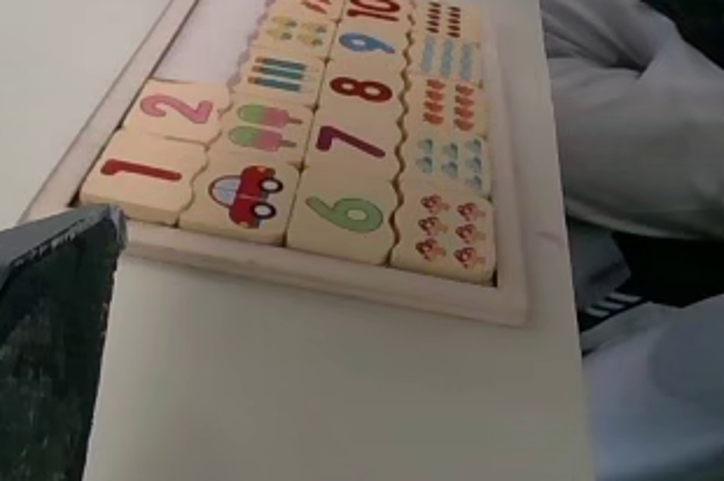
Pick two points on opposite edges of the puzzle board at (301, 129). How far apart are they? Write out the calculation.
Actual size ~ 13.0 cm
Edge pixels: (110, 92), (513, 170)
Size in the image = sqrt((513 - 110)**2 + (170 - 92)**2) = 410 px
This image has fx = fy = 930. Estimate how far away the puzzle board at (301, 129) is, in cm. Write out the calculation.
Distance = focal length * actual size / size in the image = 930 * 13.0 / 410 = 29.5 cm
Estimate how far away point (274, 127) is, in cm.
28.4
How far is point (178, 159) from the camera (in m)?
0.26
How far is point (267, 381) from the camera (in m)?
0.20
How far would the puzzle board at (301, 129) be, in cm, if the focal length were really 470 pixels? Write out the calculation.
Distance = focal length * actual size / size in the image = 470 * 13.0 / 410 = 14.9 cm
